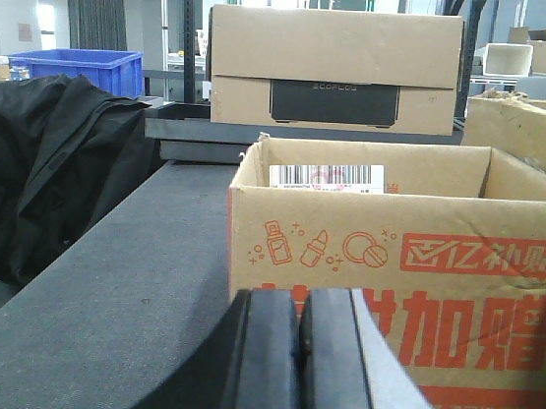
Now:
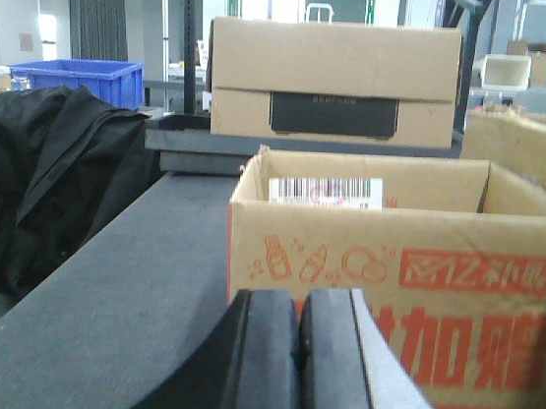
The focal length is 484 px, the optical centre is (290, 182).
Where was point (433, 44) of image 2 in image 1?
[434, 31]
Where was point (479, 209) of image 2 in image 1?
[481, 194]
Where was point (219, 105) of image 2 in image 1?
[219, 94]
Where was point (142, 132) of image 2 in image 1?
[141, 121]
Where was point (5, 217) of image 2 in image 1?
[6, 207]
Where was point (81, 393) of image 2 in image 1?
[84, 378]
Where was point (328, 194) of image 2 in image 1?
[328, 180]
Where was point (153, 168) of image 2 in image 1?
[154, 157]
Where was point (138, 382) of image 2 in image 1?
[140, 367]
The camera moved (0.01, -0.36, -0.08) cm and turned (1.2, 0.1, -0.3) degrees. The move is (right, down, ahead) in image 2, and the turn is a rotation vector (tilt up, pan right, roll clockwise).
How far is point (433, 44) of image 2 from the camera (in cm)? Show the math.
Same point in image 1: (434, 31)
Lens distortion: small
Corrected for the turn = (434, 31) rotated by (-1.2, -0.1, 0.3) degrees = (433, 43)
Shift in y = 43 - 44 = -1 px, too small to triangulate
Depth by eye ≈ 87.9 cm
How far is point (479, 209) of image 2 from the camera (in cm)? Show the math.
Same point in image 1: (481, 194)
Lens distortion: small
Corrected for the turn = (481, 194) rotated by (-1.2, -0.1, 0.3) degrees = (480, 205)
Shift in y = 205 - 209 = -4 px, too small to triangulate
Depth by eye ≈ 39.1 cm
